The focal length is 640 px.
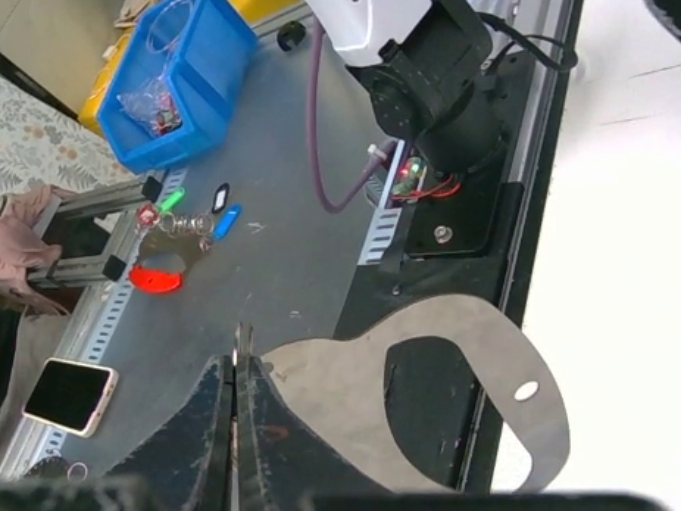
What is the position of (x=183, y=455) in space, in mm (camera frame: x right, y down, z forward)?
(-21, 27, 83)

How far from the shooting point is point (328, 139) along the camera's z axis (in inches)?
26.81

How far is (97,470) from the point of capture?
0.604m

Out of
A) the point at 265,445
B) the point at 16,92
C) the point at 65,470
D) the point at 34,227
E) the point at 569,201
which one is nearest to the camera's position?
the point at 265,445

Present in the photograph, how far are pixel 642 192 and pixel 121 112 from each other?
2.138 ft

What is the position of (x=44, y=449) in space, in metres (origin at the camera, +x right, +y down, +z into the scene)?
(-0.340, 0.224, 0.678)

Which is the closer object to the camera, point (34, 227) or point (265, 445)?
point (265, 445)

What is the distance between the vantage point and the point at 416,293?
1.641ft

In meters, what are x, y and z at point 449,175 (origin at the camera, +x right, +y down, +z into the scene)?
(0.085, -0.063, 0.537)

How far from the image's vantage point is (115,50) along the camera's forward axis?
269.0 centimetres

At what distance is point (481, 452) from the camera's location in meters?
0.405

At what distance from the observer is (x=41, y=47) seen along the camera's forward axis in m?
2.464

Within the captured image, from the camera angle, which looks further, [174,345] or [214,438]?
[174,345]

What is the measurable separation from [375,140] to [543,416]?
32.7 cm

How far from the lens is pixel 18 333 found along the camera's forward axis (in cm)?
100.4

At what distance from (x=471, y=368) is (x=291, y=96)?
451 mm

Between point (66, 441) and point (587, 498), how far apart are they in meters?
0.729

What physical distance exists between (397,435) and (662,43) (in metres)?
0.340

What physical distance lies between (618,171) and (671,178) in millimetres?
34

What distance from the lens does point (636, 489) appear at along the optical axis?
13.79 inches

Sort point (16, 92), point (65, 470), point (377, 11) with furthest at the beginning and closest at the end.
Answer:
point (16, 92) > point (65, 470) > point (377, 11)

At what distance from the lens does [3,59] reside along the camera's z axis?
7.653 ft

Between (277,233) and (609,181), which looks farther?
(277,233)
